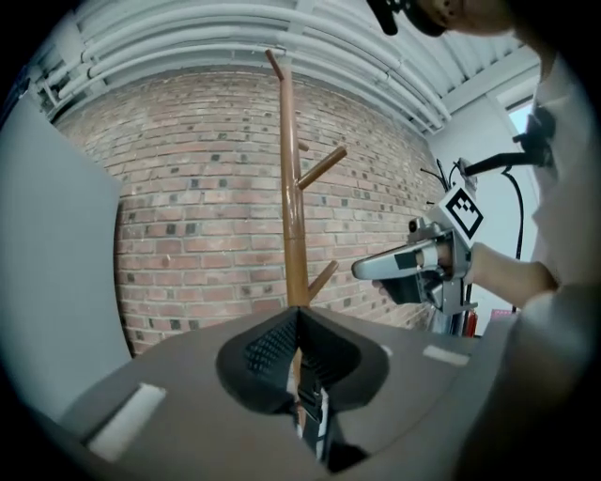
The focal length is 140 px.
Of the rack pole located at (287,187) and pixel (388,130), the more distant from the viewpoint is pixel (388,130).
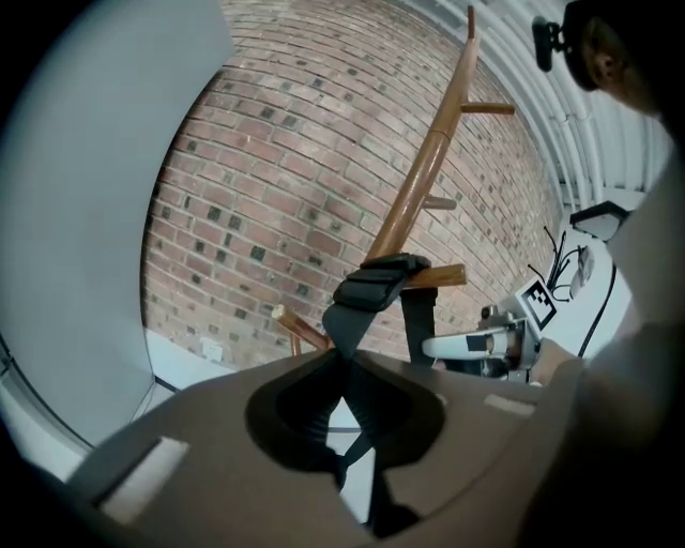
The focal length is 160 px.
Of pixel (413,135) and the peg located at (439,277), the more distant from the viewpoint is pixel (413,135).
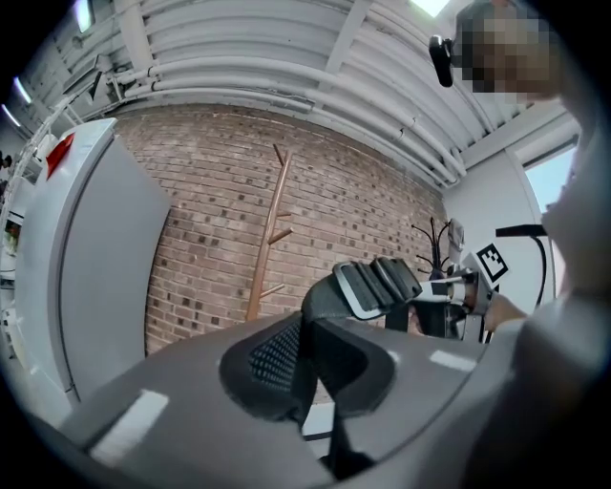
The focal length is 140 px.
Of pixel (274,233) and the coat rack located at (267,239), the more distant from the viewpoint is pixel (274,233).
